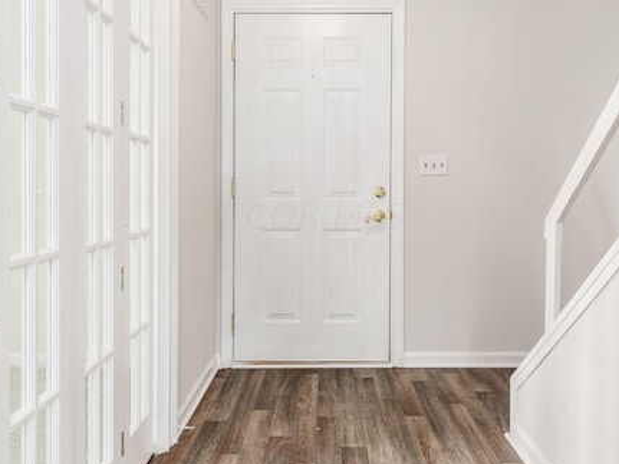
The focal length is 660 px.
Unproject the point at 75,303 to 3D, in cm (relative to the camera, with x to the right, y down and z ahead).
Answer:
(-60, 18, 171)

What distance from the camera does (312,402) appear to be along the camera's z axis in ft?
10.5

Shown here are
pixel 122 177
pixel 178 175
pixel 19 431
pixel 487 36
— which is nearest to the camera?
pixel 19 431

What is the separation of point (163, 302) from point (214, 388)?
1.02m

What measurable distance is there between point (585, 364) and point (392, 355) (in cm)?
189

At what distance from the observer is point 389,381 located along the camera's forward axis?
358 cm

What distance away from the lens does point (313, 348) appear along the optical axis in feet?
12.7

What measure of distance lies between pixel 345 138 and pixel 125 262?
1913mm

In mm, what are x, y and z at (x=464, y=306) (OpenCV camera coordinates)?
(896, 430, 3842)

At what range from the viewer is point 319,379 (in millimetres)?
3616

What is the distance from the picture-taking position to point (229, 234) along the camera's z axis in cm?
382

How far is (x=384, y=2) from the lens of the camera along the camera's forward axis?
12.2 ft

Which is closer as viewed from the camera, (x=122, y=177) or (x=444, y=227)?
(x=122, y=177)

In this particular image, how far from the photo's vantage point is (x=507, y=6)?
3728 mm

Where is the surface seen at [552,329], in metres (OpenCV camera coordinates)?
(0.84, 0.34, 2.31)

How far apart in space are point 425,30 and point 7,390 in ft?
10.1

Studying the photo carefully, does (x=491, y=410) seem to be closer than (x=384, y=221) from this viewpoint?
Yes

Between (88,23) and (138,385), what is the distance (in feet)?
4.16

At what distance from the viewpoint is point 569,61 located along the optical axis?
12.3 feet

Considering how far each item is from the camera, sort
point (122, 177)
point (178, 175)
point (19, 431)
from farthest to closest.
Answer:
point (178, 175) → point (122, 177) → point (19, 431)

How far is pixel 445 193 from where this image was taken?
380 centimetres

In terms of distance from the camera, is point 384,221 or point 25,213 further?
point 384,221

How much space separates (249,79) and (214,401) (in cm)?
178
